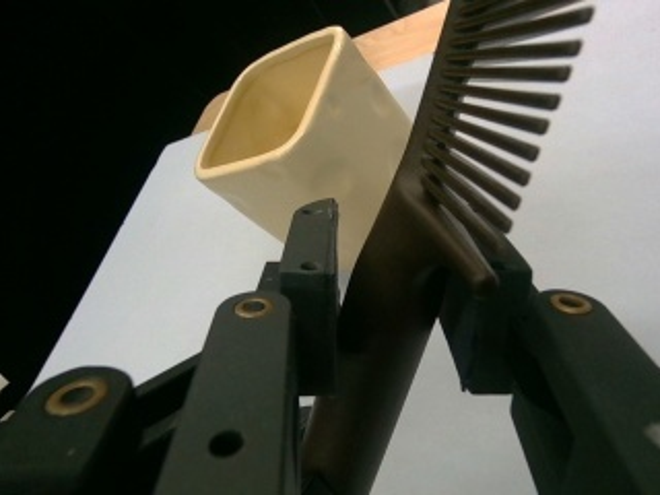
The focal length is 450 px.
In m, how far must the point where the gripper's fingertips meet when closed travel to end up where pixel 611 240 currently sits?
0.142

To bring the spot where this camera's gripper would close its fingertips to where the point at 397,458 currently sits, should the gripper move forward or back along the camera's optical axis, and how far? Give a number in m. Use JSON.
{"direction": "forward", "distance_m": 0.097}

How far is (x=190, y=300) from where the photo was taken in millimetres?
391

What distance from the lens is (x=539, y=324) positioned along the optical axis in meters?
0.068

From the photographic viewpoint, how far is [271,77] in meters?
0.256

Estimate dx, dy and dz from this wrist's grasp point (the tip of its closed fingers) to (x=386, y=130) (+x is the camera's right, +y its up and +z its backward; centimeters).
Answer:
(1.4, 6.5, -11.1)

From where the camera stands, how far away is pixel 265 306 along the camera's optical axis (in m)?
0.074

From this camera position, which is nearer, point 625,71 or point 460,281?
point 460,281

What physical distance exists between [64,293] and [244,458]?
1156 mm

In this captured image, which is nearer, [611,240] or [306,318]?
[306,318]

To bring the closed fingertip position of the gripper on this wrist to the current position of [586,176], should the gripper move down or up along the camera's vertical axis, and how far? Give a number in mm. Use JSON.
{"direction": "up", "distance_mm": 43}

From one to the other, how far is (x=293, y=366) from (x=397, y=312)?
27mm

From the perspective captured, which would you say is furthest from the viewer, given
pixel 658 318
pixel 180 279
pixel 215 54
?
pixel 215 54

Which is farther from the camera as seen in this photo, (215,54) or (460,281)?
(215,54)

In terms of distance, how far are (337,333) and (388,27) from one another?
435 mm

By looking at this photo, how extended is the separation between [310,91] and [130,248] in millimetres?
344

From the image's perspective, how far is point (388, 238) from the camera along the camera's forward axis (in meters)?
0.084

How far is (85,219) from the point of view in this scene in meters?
1.088

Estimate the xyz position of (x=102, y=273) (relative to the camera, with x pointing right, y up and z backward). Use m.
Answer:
(-0.260, -0.030, -0.527)

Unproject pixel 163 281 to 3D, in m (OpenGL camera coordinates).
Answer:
(-0.157, -0.032, -0.434)

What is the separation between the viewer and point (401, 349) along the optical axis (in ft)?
0.282

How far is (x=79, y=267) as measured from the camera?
3.509 feet

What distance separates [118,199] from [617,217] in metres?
1.169

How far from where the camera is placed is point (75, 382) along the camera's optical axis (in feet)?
0.208

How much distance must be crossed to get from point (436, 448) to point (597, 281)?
0.340 ft

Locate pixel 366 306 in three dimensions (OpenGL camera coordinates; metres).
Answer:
(0.007, -0.011, -0.086)

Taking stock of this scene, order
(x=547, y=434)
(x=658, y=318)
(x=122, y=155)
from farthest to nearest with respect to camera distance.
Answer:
(x=122, y=155)
(x=658, y=318)
(x=547, y=434)
